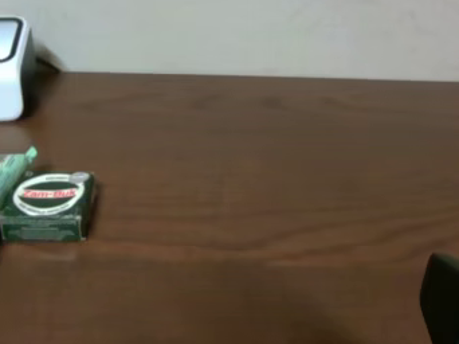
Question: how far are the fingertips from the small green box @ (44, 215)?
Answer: 253 mm

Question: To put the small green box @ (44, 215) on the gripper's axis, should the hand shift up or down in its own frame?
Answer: down

